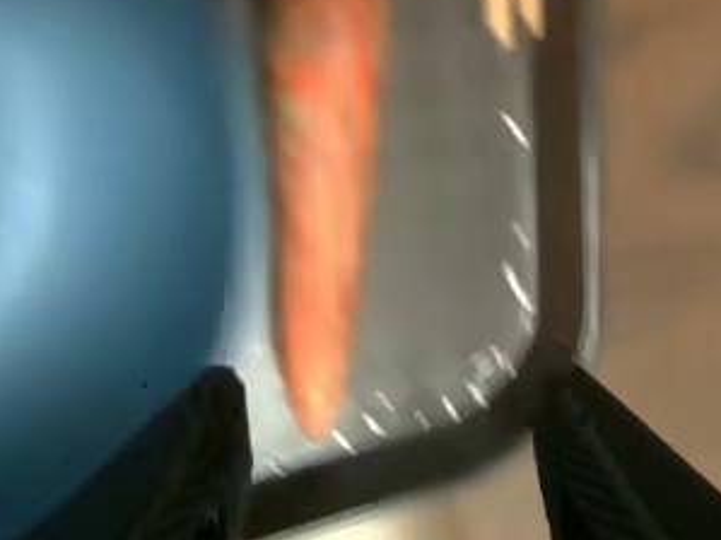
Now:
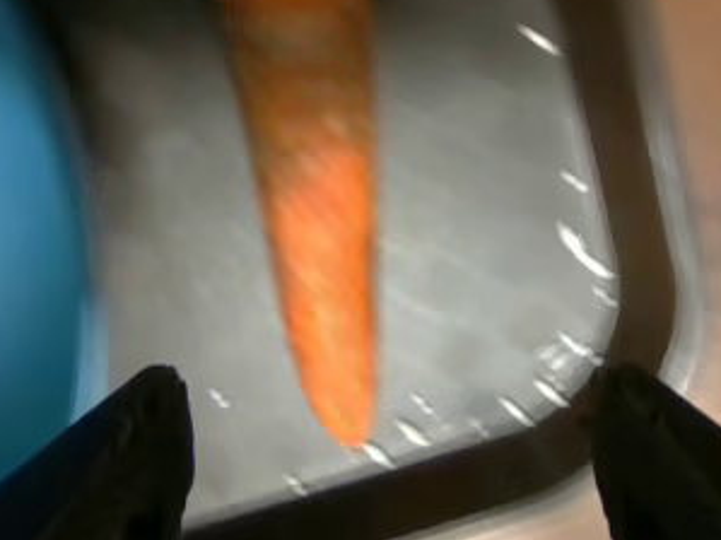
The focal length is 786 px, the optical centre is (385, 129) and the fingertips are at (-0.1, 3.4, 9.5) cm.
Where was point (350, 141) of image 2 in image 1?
[346, 206]
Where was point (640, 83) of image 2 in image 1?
[576, 170]
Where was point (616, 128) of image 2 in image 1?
[555, 201]
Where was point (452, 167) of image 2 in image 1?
[433, 217]
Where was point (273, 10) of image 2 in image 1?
[300, 97]
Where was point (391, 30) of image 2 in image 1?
[410, 110]
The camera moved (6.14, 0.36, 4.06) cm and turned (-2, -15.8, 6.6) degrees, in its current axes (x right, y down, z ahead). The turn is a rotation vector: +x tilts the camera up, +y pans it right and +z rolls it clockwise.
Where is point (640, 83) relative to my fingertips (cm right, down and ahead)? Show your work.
Match in image 1: (576, 170)
Lens distortion: small
Corrected for the turn = (576, 170) rotated by (2, 15.8, -6.6) degrees = (831, 107)
Parallax in x = 831 - 640 = 191 px
Pixels from centre = 831 - 385 = 446 px
Depth = (focal length · move right - pixels from centre · move ahead) / parallax = (786 · 6.14 - 446 · 4.06) / 191 = (4826.04 - 1810.76) / 191 = 3015.28 / 191 = 15.8 cm
Right of the camera = (x - centre x) · depth / focal length = (640 - 385) · 15.8 / 786 = 5.1 cm
Down from the camera = (y - centre y) · depth / focal length = (83 - 129) · 15.8 / 786 = -0.9 cm
Offset = (right, down, depth) - fingertips = (5.1, -0.9, 15.8) - (-0.1, 3.4, 9.5) = (5.2, -4.3, 6.3) cm
Would closing now pinch that exact spot? no
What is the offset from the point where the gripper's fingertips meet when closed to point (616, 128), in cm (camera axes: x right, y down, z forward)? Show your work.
Match in image 1: (555, 201)
Lens distortion: small
Corrected for the turn = (555, 201) rotated by (2, 15.8, -6.6) degrees = (808, 144)
Parallax in x = 808 - 616 = 192 px
Pixels from centre = 808 - 385 = 423 px
Depth = (focal length · move right - pixels from centre · move ahead) / parallax = (786 · 6.14 - 423 · 4.06) / 192 = (4826.04 - 1717.38) / 192 = 3108.66 / 192 = 16.2 cm
Right of the camera = (x - centre x) · depth / focal length = (616 - 385) · 16.2 / 786 = 4.8 cm
Down from the camera = (y - centre y) · depth / focal length = (128 - 129) · 16.2 / 786 = 0.0 cm
Offset = (right, down, depth) - fingertips = (4.8, 0.0, 16.2) - (-0.1, 3.4, 9.5) = (4.9, -3.4, 6.7) cm
Would closing now pinch that exact spot? no
